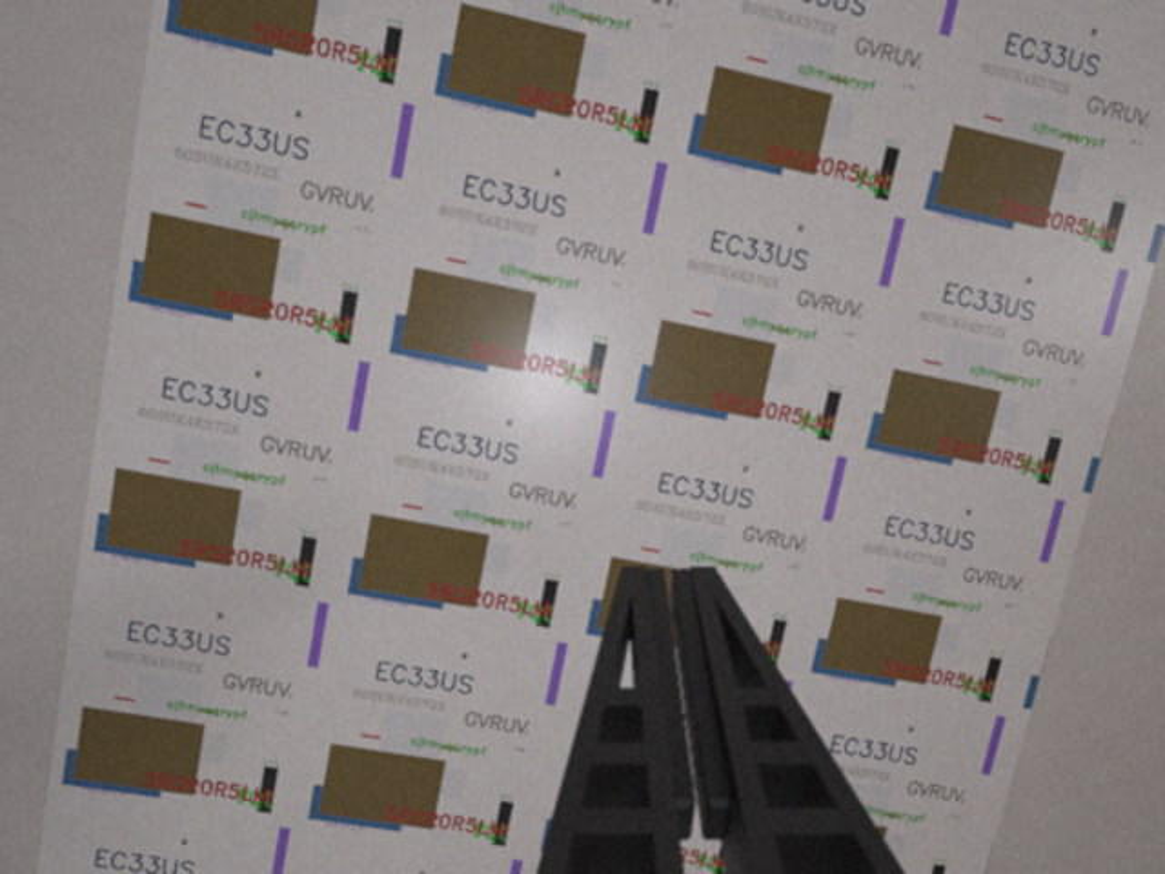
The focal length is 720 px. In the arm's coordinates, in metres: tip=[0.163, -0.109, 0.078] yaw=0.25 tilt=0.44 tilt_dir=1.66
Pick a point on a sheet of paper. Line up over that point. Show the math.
Sheet of paper: at (583, 386)
Spot straight below the gripper: (613, 492)
Gap right in the image ≈ -0.006 m
Gap up in the image ≈ 0.023 m
Image right, in the arm's axes = (cos(yaw), sin(yaw)) = (cos(0.25), sin(0.25)) = (0.969, 0.247)
Image up, in the arm's axes = (-sin(yaw), cos(yaw)) = (-0.247, 0.969)
Move = gap right × image right + gap up × image up = -0.006 × (0.969, 0.247) + 0.023 × (-0.247, 0.969) = (-0.011, 0.021) m
Target = tip + move = (0.163, -0.109) + (-0.011, 0.021) = (0.152, -0.088) m
Length of the move = √((-0.011)² + 0.021²) = 0.024 m
Lined up before the move (within 0.02 m)? 0.024 ≥ 0.02, so no
